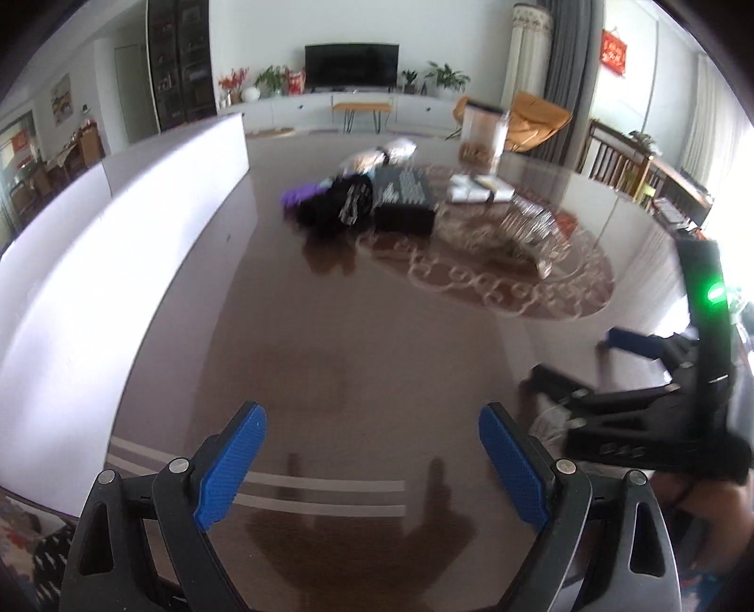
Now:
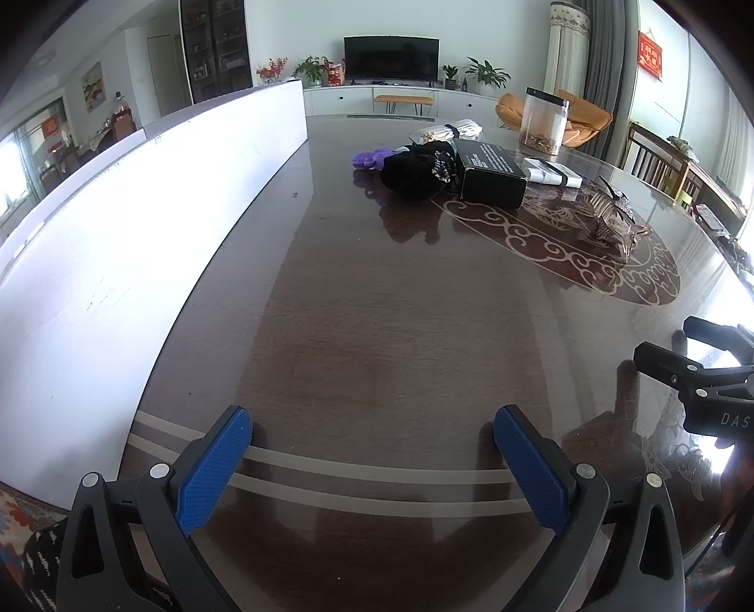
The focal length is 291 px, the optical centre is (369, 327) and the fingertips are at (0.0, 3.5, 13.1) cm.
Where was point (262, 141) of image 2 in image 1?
[200, 187]
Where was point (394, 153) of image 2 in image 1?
[314, 191]
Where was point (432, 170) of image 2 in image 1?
[340, 211]
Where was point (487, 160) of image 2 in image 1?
[400, 191]
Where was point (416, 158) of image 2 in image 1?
[327, 200]
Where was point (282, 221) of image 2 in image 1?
[218, 265]
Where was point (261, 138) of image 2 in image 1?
[200, 184]
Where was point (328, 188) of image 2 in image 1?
[266, 221]
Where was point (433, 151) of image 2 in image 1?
[348, 187]
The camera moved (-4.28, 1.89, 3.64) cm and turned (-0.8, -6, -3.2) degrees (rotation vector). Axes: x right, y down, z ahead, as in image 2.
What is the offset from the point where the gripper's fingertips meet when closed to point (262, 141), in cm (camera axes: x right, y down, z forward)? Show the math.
In image 1: (200, 187)
Lens distortion: too large to triangulate
Estimated depth ≈ 23.4 cm
Right of the camera ≈ -10.8 cm
Down from the camera ≈ -18.6 cm
Offset = (right, down, depth) - fingertips = (-10.8, -18.6, 23.4) - (0.0, 3.5, 13.1) = (-10.8, -22.1, 10.3) cm
Is that point where the fingertips would close? no
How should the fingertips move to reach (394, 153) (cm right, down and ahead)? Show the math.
In image 1: (314, 191)
Lens distortion: too large to triangulate
Estimated depth ≈ 25.7 cm
Right of the camera ≈ 2.5 cm
Down from the camera ≈ -17.7 cm
Offset = (right, down, depth) - fingertips = (2.5, -17.7, 25.7) - (0.0, 3.5, 13.1) = (2.5, -21.2, 12.6) cm
Is that point where the fingertips would close? no
